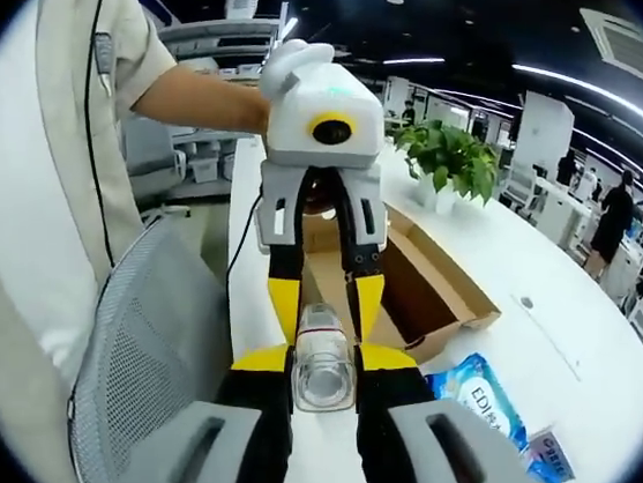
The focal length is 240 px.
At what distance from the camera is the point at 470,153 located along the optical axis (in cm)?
59.4

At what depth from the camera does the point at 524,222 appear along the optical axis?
0.81m

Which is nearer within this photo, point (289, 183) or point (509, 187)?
point (289, 183)

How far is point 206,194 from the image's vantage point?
222.1cm

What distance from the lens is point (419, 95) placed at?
5.21 meters

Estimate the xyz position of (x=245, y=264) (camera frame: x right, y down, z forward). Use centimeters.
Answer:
(-14.6, 4.3, 45.0)

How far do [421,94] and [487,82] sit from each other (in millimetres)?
1872

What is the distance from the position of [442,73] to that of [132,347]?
23.004 ft

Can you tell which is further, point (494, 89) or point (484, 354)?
point (494, 89)

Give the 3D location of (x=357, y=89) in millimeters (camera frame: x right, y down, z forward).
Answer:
(20, -87, 119)

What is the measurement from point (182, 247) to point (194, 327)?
0.11 metres

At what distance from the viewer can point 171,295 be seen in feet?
0.85

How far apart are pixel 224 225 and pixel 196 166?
85.3 centimetres

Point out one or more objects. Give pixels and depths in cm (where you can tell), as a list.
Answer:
- table (554, 302)
- shoe box (416, 279): 33.8 cm
- bottle (323, 365): 9.3 cm
- tissue pack (479, 400): 20.6 cm
- potted plant (449, 157): 61.1 cm

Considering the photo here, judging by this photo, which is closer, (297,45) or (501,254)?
(297,45)

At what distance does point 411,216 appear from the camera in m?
0.70

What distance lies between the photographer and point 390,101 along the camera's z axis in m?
5.62

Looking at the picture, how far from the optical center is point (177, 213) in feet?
6.54
